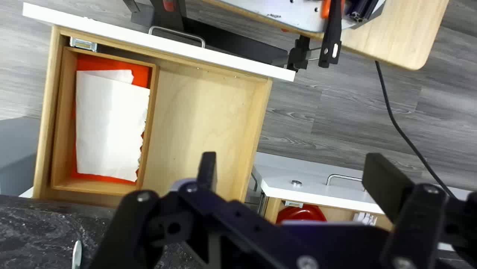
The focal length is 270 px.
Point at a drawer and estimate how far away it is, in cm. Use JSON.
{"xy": [211, 85], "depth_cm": 57.6}
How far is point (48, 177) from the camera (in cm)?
49.8
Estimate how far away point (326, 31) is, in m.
0.411
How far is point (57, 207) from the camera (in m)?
0.438
